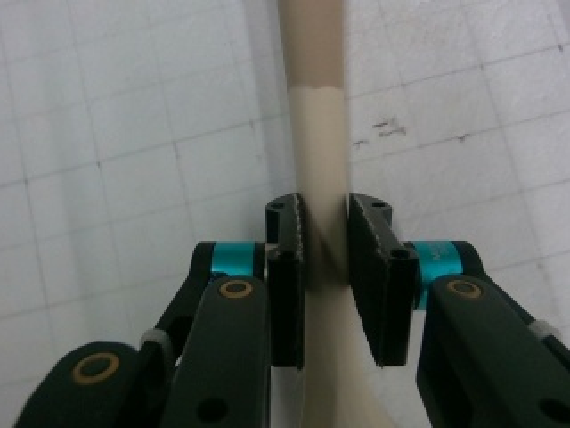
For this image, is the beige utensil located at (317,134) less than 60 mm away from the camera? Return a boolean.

false

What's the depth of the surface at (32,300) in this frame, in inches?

4.5

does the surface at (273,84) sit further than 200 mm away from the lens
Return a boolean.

false

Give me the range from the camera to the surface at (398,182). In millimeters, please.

113

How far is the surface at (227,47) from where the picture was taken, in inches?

4.7

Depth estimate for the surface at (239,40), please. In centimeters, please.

11.9

